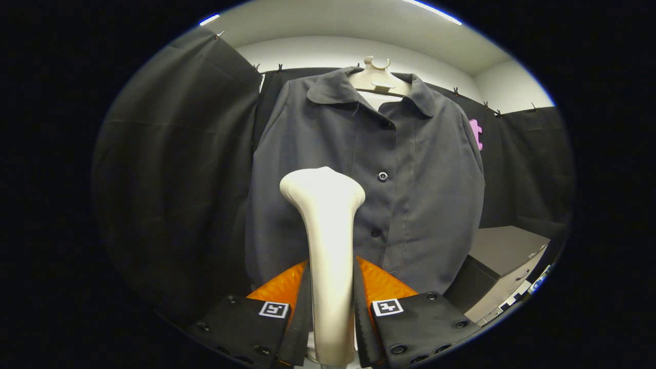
Distance between the surface at 228,99 and the surface at 230,109 please
(in millimeters) Answer in JSON.

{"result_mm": 84}

Report the depth value at the surface at 398,165. (in millimeters) Answer in JSON.

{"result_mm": 266}

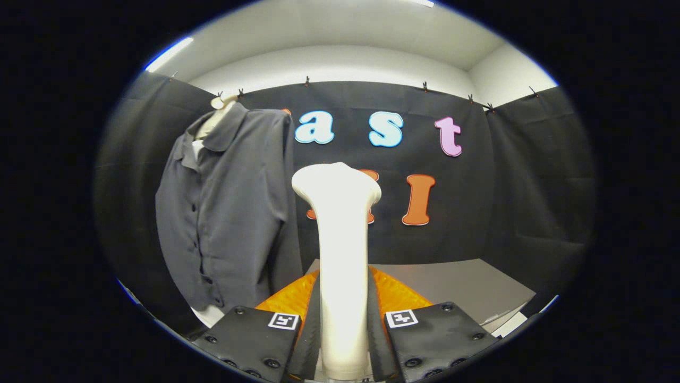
Distance between the surface at 294,271 and the surface at 439,81 please
(in millimeters) Answer in JSON.

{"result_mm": 1922}

Report the depth value at the surface at 294,271. (in millimeters) Answer in JSON.

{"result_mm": 310}

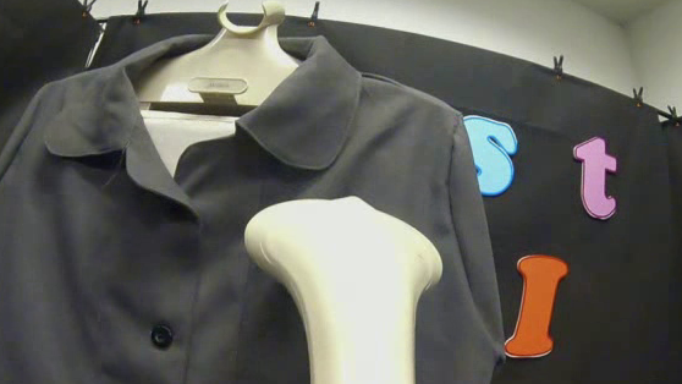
Distance between the surface at 257,169 and the surface at 669,301 please
(in millimeters) Answer in JSON.

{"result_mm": 1507}

Report the depth value at the surface at 180,75. (in millimeters) Answer in JSON.

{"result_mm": 339}

